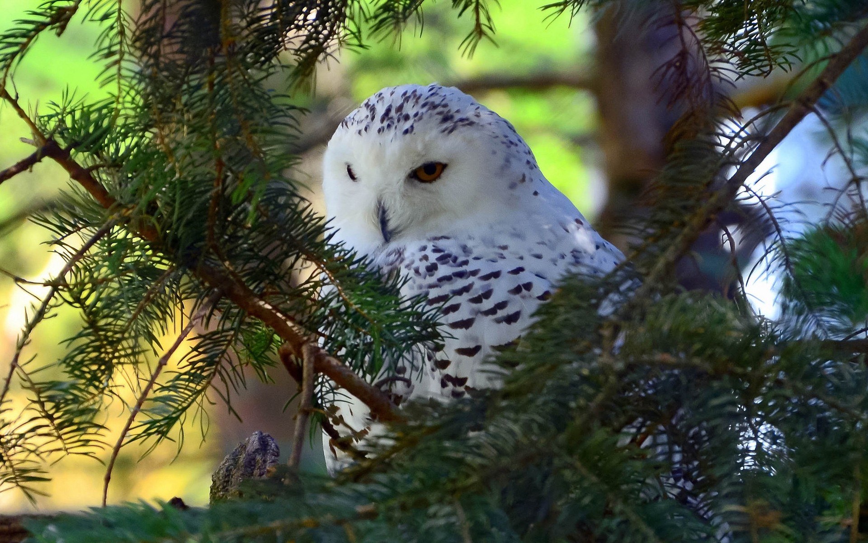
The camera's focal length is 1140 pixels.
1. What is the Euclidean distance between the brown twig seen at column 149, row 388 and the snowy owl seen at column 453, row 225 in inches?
11.4 inches.
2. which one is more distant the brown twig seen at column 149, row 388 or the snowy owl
The snowy owl.
